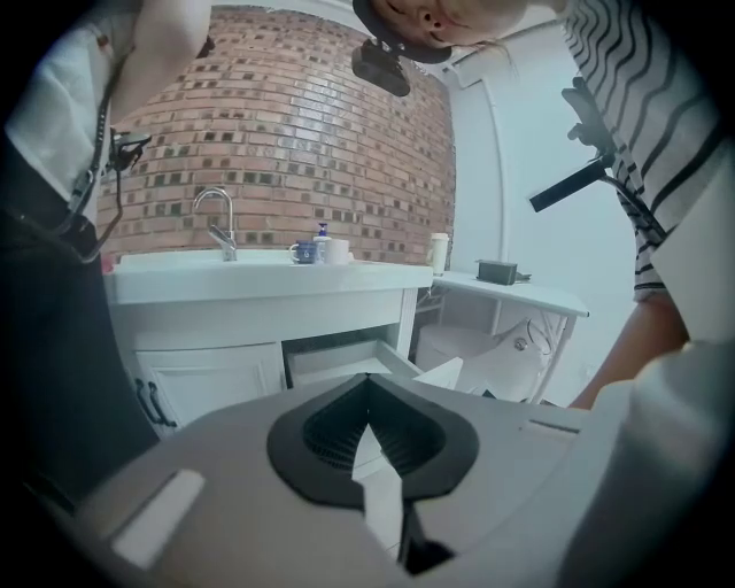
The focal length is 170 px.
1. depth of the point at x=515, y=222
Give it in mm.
Around 818 millimetres.
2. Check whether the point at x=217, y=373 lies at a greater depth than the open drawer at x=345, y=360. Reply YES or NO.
NO
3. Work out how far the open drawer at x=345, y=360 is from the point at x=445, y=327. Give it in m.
~0.768 metres
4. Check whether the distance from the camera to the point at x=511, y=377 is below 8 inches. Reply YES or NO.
NO
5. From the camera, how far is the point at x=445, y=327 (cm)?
I'd say 99.3 centimetres.
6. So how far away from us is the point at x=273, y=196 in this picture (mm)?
Roughly 599 millimetres.
